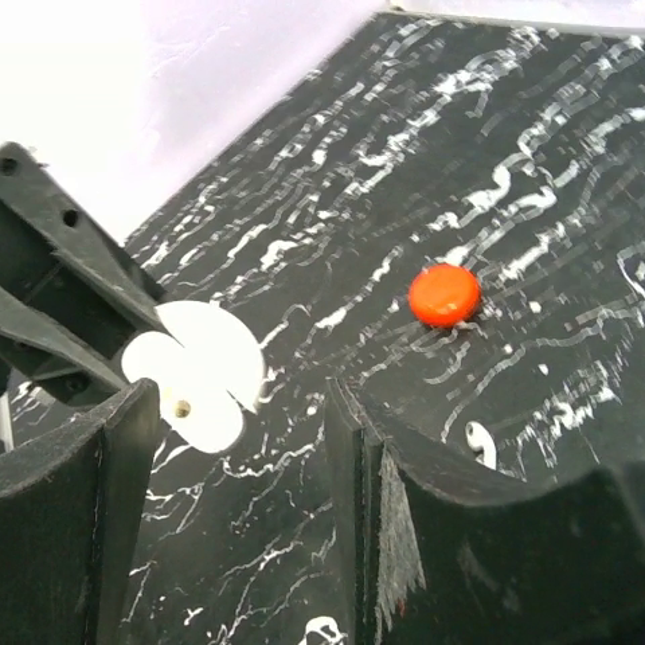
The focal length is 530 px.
the white earbud z-depth	0.318 m.
TCP to the red round puck along tool axis	0.173 m.
the red round puck horizontal offset from tool tip	Right 0.136 m.
left or right the white earbud	Right.
